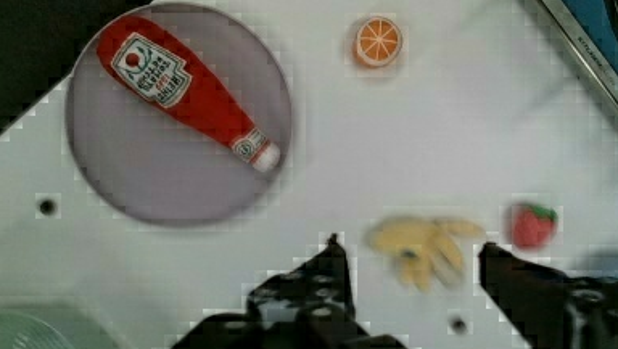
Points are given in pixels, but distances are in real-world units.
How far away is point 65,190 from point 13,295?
138 millimetres

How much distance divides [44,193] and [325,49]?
14.52 inches

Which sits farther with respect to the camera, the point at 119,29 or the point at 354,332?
the point at 119,29

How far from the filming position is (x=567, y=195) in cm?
58.0

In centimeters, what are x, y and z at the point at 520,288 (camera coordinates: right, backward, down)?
(6.4, -15.0, 3.5)

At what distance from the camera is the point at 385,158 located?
58.6 centimetres

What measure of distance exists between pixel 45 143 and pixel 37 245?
119 mm

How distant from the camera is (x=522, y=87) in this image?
22.78 inches

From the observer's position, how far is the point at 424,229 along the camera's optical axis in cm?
58.5

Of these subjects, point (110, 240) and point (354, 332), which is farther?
point (110, 240)

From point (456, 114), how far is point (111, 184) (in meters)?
0.41

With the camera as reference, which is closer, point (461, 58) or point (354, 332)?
point (354, 332)

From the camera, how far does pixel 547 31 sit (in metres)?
0.58

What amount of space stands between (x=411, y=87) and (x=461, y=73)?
0.06m

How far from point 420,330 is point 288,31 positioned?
0.39 metres

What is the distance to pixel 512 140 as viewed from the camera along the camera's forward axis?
580mm

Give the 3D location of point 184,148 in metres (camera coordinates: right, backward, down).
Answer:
(-0.146, -0.587, -0.030)

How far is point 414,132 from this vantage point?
583 millimetres

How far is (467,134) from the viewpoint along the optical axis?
0.58 m

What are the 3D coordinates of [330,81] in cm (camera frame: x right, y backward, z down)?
(2.6, -58.9, -11.1)

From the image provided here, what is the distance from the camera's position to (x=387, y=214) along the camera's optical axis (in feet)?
1.92
